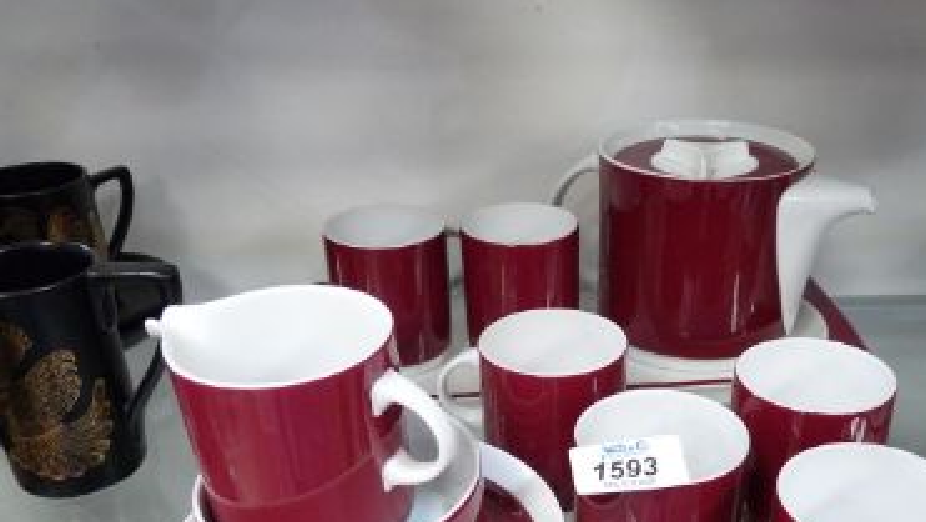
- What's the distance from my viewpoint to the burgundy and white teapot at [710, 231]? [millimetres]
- 778 millimetres
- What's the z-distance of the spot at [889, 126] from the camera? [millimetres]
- 915 millimetres
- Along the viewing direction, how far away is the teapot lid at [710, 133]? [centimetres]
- 84.9 centimetres
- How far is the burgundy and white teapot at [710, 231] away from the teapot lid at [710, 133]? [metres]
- 0.093 metres
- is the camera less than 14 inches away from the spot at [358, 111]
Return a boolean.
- false
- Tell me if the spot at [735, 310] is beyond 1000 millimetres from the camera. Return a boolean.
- false
